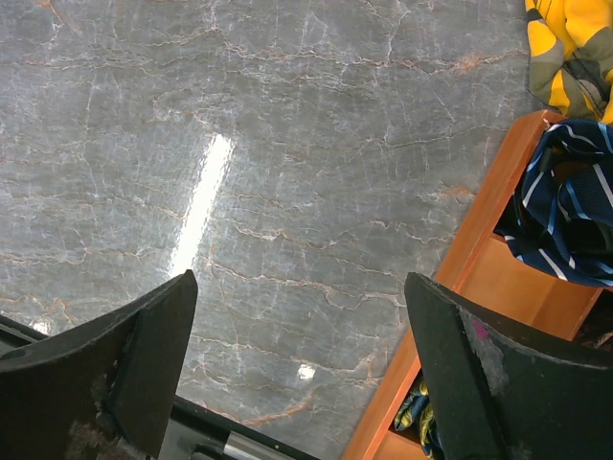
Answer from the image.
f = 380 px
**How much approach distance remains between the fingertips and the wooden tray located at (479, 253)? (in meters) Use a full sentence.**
Looking down the gripper's axis, the fingertips are behind the wooden tray located at (479, 253) by 0.075 meters.

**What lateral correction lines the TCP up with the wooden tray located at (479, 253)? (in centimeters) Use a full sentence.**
The horizontal offset in the image from the tool tip to the wooden tray located at (479, 253) is 12.5 centimeters to the right.

